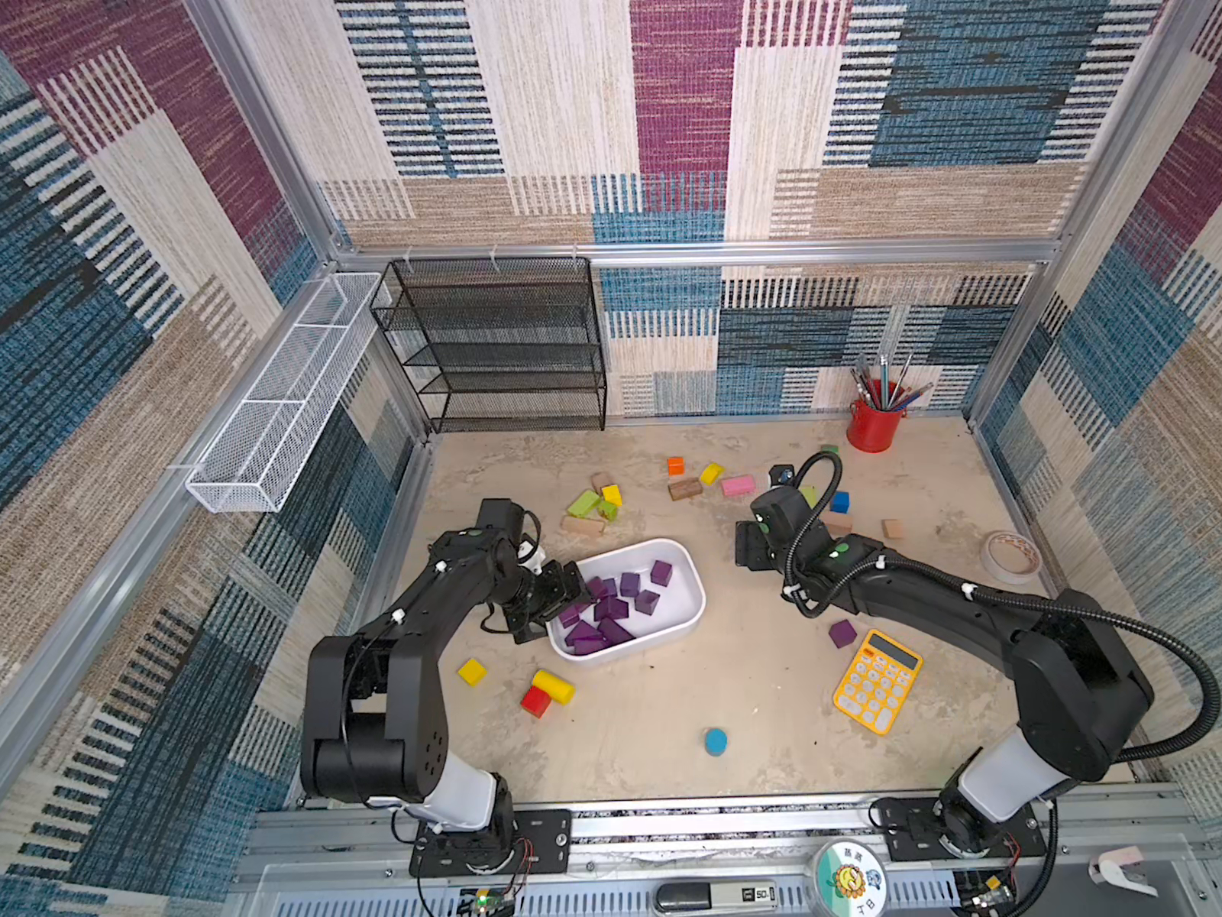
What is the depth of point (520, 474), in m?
1.155
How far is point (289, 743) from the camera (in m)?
0.844
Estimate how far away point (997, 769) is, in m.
0.587
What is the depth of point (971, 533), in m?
1.050
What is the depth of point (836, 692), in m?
0.867
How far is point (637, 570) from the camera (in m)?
0.991
